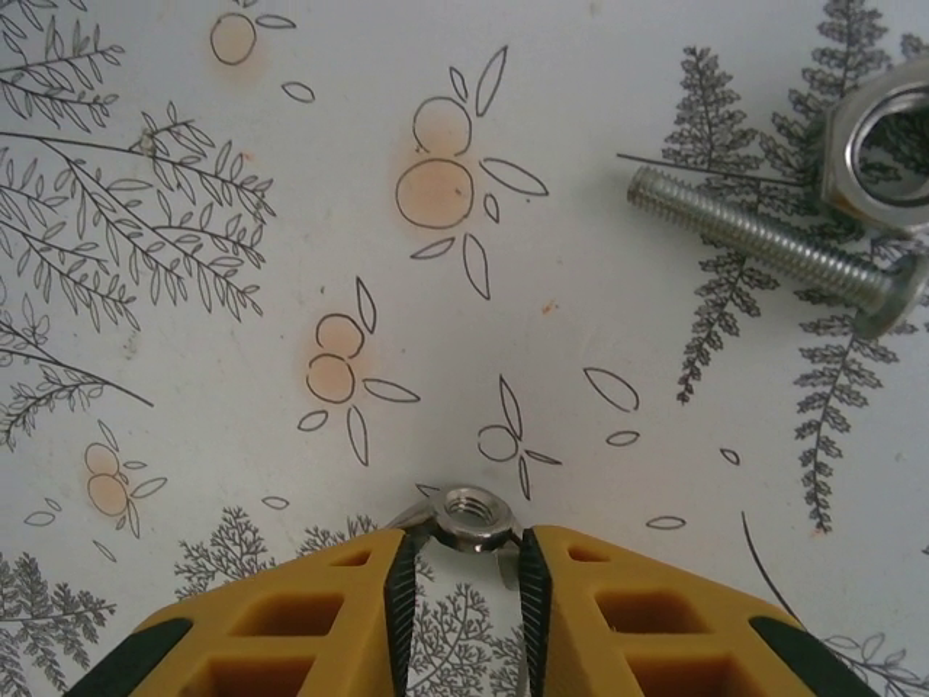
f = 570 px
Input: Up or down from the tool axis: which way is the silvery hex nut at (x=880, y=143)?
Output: up
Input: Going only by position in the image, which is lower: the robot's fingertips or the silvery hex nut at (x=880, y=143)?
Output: the robot's fingertips
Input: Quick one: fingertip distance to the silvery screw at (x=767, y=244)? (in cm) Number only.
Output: 6.4
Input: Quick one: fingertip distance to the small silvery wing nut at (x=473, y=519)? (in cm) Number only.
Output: 0.6
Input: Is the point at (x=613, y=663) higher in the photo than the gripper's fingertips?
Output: no
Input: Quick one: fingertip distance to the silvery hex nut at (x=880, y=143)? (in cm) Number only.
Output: 8.3
